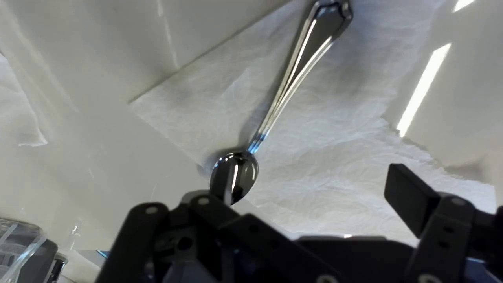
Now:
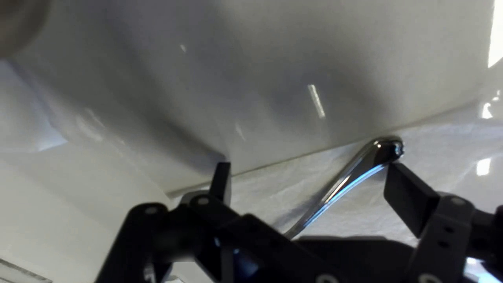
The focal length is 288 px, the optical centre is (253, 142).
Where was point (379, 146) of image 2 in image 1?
moved
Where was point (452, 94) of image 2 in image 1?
out of view
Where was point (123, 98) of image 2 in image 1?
out of view
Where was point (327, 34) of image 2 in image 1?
out of view
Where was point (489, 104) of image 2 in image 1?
out of view
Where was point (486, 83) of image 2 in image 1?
out of view
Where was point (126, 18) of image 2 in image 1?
out of view
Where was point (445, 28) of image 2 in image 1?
out of view
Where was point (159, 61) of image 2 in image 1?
out of view
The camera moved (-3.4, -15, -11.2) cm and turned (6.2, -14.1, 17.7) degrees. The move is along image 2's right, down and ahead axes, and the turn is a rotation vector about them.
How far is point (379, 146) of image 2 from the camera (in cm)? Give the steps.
Match in image 1: it moved, so can't triangulate
Depth by eye ≈ 14.6 cm
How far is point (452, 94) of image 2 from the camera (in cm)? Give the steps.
Match in image 1: out of view, so can't triangulate
Depth by eye ≈ 12.7 cm
